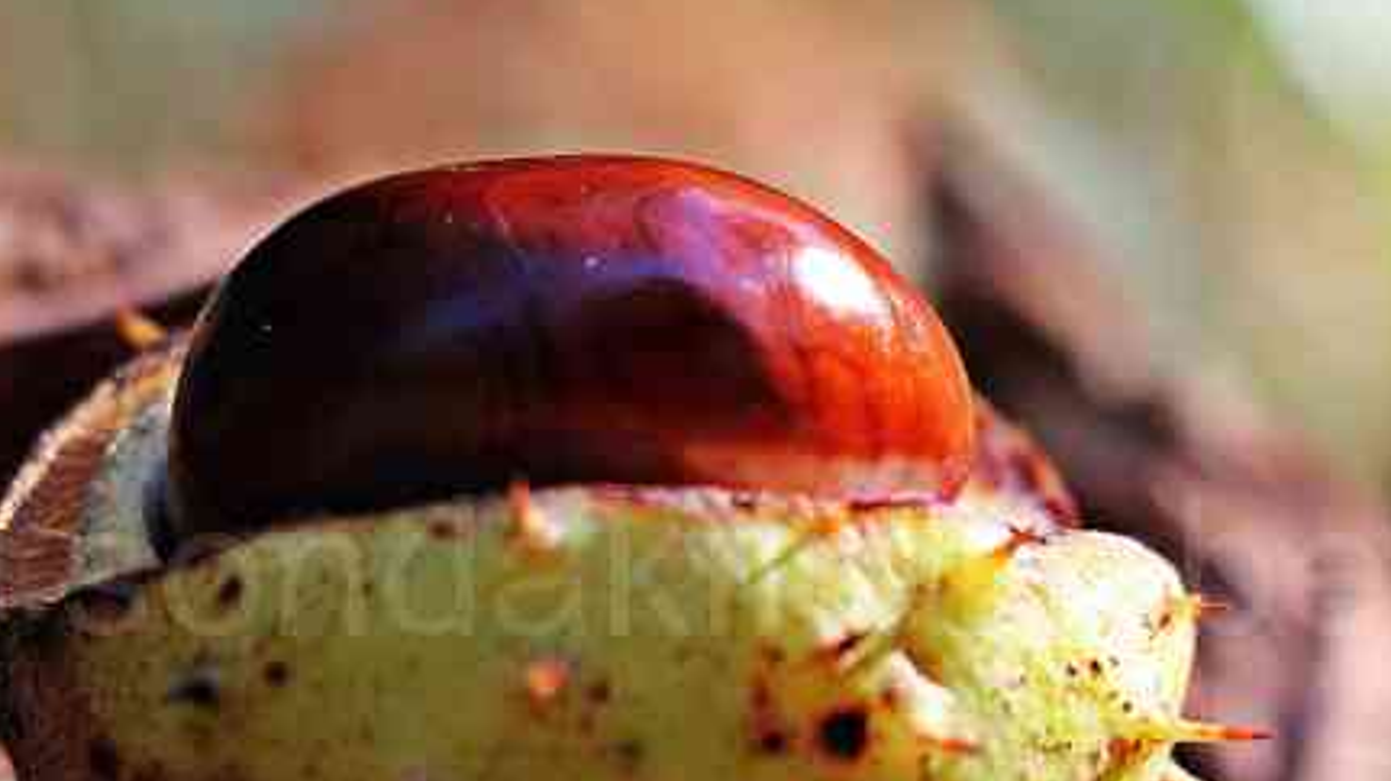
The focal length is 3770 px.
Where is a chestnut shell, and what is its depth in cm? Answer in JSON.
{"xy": [559, 350], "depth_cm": 15.3}
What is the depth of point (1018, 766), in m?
0.156
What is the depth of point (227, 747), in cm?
15.1
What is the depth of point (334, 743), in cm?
14.9
